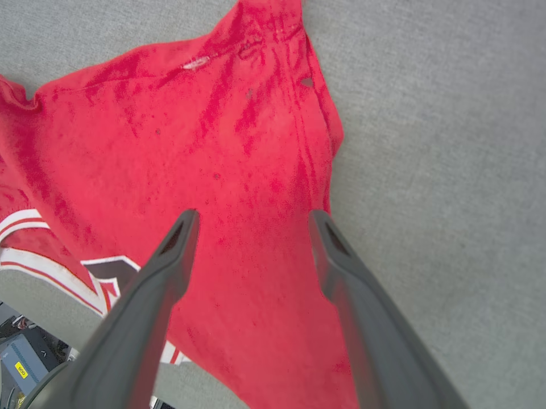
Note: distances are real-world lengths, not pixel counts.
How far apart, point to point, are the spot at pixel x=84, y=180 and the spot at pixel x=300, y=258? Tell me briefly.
Around 16.7 cm, point to point.
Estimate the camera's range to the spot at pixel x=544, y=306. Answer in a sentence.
It's roughly 18.3 cm from the lens.
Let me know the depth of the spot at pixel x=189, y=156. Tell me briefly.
Estimated at 18.7 cm.
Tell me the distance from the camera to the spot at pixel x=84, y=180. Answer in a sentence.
I'd estimate 19.4 cm.
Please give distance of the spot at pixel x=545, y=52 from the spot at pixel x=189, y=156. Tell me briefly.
Straight line: 24.0 cm.
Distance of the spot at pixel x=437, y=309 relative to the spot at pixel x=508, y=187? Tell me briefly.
Approximately 8.8 cm.
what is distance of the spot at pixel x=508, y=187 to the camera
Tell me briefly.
Maybe 18.0 cm.
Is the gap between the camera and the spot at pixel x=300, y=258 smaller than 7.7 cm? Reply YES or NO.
NO
